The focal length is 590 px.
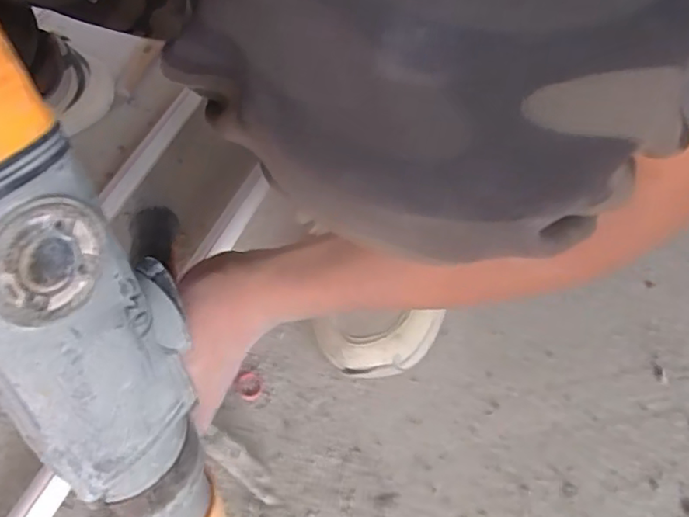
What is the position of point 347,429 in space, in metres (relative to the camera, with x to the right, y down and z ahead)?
(-0.002, 0.125, 0.477)

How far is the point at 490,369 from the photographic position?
20.04 inches

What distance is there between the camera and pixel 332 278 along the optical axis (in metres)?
0.356

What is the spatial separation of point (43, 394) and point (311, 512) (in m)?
0.267

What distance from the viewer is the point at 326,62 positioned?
112 mm

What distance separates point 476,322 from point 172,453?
1.015 ft

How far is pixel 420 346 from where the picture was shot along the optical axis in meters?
0.488

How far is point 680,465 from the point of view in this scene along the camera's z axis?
48.1 cm

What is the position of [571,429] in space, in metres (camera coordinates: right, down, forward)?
(0.161, 0.120, 0.484)

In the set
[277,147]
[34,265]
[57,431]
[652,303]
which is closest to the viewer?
[277,147]

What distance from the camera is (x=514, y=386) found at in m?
0.500

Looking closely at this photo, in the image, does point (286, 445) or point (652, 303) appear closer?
point (286, 445)

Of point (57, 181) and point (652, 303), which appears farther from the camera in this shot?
point (652, 303)

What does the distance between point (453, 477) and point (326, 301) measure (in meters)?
0.188

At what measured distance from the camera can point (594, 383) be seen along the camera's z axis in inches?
19.89

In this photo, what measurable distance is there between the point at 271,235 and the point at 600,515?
32.7 cm

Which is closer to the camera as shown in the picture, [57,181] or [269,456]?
[57,181]

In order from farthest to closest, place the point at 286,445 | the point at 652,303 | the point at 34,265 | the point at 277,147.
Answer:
1. the point at 652,303
2. the point at 286,445
3. the point at 34,265
4. the point at 277,147

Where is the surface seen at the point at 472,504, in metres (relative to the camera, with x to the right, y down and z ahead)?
(0.083, 0.164, 0.454)

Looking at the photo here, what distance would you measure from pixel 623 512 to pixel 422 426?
0.138 metres

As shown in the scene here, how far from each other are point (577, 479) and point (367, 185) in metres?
0.407

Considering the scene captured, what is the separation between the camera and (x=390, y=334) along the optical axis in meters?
0.471

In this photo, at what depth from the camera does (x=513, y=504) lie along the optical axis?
461 millimetres
